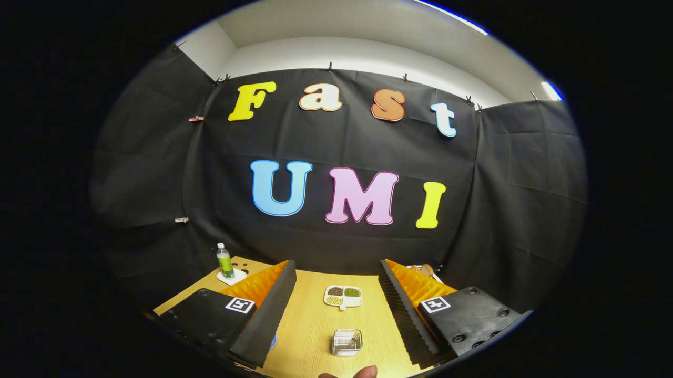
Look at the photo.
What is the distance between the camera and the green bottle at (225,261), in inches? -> The depth of the green bottle at (225,261) is 23.4 in.
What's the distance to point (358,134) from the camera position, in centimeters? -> Looking through the camera, point (358,134) is about 79.9 cm away.
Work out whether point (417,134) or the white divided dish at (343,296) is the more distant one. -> Comparing the white divided dish at (343,296) and point (417,134), the more distant object is point (417,134).
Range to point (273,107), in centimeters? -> The camera is separated from point (273,107) by 77.8 cm.
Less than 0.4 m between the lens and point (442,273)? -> no
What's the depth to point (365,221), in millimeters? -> Point (365,221) sits 847 mm from the camera.
